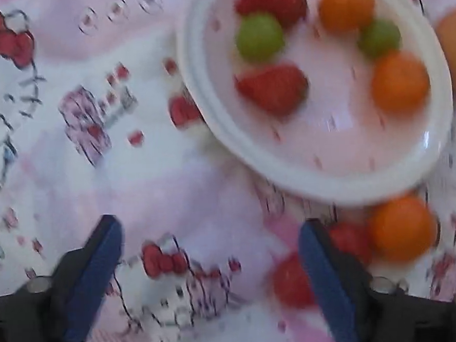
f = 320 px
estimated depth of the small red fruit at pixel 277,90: 0.177 m
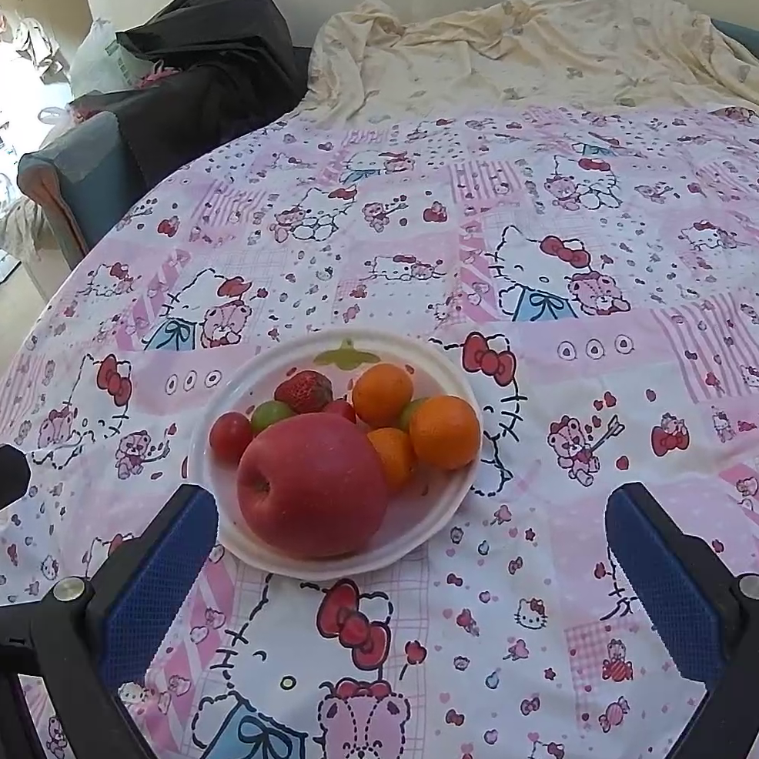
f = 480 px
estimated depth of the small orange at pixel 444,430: 0.268 m
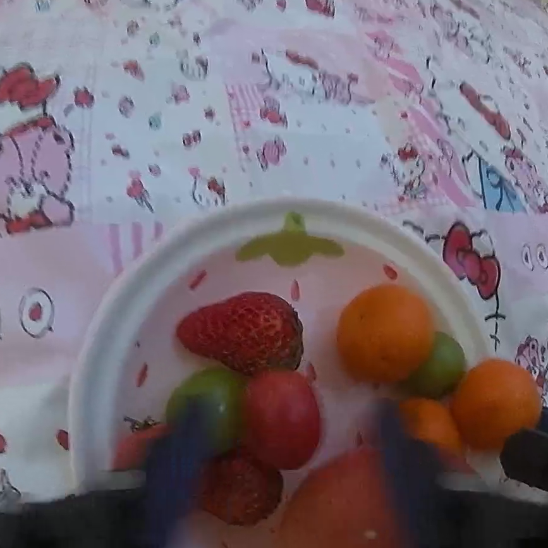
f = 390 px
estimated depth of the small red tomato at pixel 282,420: 0.115 m
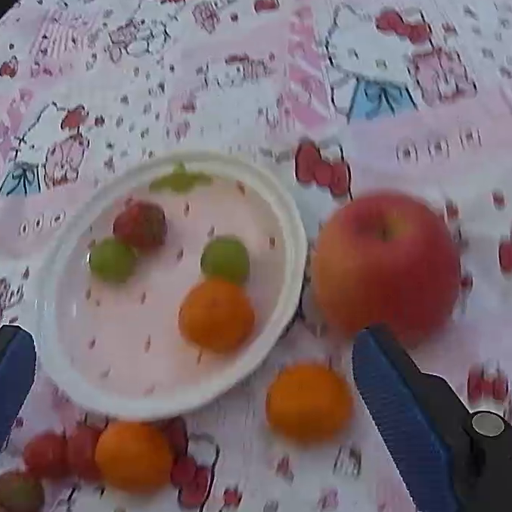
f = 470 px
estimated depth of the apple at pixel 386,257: 0.201 m
